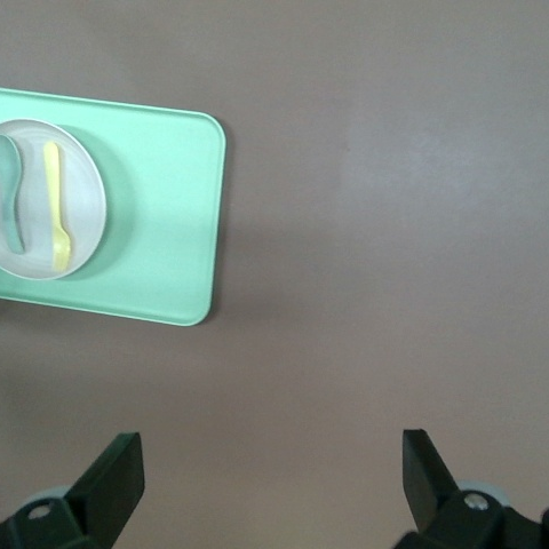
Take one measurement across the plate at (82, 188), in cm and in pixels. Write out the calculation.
Real size ≈ 20.1 cm
Edges: (32, 119), (32, 278)
Apparent size = 278 - 119 = 159 px
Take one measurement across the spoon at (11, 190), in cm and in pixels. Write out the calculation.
Real size ≈ 14.7 cm
Edges: (2, 134), (22, 253)
Apparent size = √((22 - 2)² + (253 - 134)²) = 121 px
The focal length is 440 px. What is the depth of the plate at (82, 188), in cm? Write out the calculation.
Distance from the camera = focal length × real size / apparent size = 440 × 20.1 / 159 = 55.6 cm
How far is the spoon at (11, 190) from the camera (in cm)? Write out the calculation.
Distance from the camera = focal length × real size / apparent size = 440 × 14.7 / 121 = 53.5 cm
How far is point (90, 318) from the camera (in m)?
0.595
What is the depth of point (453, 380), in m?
0.568
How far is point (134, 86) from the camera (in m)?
0.532
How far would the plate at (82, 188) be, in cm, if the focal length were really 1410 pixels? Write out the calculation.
Distance from the camera = focal length × real size / apparent size = 1410 × 20.1 / 159 = 178.2 cm
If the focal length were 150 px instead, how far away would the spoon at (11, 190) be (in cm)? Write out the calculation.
Distance from the camera = focal length × real size / apparent size = 150 × 14.7 / 121 = 18.2 cm
